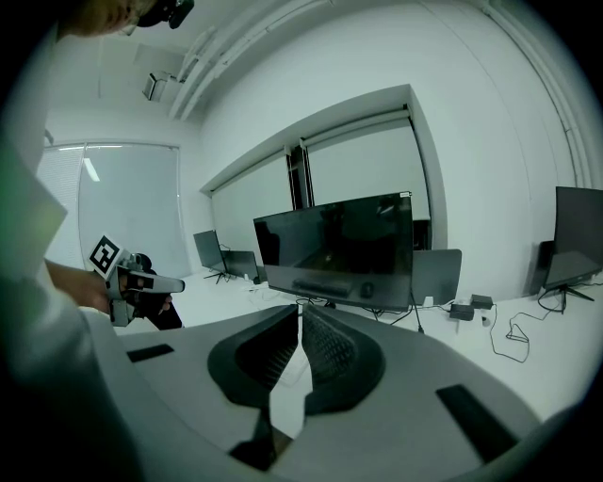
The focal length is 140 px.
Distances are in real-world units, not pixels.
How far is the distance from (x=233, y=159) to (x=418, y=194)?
1.363m

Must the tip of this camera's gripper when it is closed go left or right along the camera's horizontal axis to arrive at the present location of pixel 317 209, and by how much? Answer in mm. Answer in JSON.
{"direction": "right", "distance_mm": 55}

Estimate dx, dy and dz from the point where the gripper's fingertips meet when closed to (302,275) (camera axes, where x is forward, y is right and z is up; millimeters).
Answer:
(448, 7, -93)

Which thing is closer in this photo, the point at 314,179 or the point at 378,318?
the point at 378,318

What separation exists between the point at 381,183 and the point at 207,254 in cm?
147.1

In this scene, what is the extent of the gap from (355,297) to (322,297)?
13.1 centimetres

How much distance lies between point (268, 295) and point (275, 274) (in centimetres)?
26.6

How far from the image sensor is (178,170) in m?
1.297

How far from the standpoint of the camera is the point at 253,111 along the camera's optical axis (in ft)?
2.854

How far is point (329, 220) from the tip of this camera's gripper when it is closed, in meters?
0.361

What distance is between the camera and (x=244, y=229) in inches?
52.65

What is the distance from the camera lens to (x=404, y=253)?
0.338 meters

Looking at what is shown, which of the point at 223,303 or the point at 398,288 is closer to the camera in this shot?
the point at 398,288

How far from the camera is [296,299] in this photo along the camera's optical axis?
28.90 inches

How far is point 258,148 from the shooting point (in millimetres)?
933

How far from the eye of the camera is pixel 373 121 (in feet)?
2.098

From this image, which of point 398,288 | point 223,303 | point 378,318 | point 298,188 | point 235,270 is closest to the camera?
point 398,288

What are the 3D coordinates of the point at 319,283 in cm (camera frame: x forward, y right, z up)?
(52.0, 6.4, -17.0)

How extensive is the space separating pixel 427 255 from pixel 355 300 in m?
0.320

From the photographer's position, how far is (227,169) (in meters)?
1.182

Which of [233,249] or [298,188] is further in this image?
[233,249]

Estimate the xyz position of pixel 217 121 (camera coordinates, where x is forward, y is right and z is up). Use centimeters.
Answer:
(118.0, -95.1, 129.8)

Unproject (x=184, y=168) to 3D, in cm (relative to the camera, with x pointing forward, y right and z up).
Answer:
(134.5, -145.1, 86.5)

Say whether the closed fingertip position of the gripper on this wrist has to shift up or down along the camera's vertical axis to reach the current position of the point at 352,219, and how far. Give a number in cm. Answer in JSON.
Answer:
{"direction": "up", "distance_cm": 10.7}

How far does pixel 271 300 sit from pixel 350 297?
18.58 inches

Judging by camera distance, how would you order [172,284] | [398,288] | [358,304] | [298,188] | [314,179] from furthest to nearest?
[298,188], [314,179], [358,304], [398,288], [172,284]

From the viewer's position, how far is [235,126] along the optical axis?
1.012 metres
